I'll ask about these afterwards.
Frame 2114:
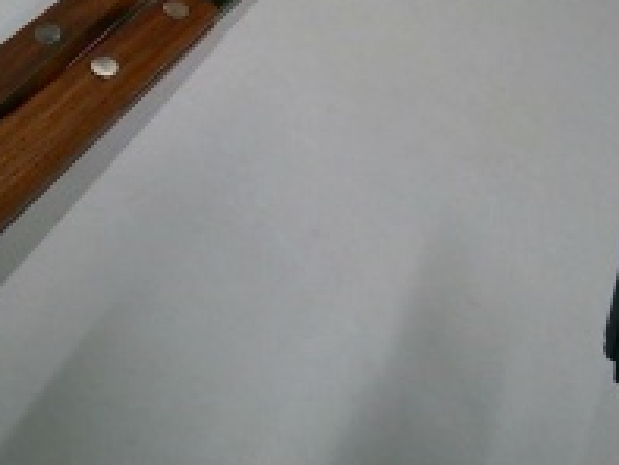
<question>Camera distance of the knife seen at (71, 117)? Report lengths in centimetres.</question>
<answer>13.3cm.</answer>
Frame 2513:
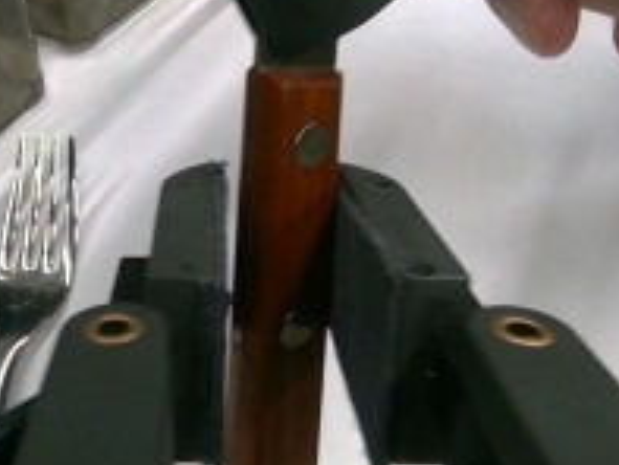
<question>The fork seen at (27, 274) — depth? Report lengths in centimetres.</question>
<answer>19.4cm.</answer>
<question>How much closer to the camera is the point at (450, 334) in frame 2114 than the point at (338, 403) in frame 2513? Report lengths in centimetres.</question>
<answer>4.5cm.</answer>
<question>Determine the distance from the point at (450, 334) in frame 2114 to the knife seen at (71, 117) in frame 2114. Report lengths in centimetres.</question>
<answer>8.7cm.</answer>
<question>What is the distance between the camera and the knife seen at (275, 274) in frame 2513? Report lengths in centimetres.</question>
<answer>9.1cm.</answer>
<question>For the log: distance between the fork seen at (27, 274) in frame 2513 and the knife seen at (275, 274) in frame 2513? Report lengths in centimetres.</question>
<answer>13.0cm.</answer>
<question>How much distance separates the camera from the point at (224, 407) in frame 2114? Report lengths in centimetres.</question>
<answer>12.1cm.</answer>
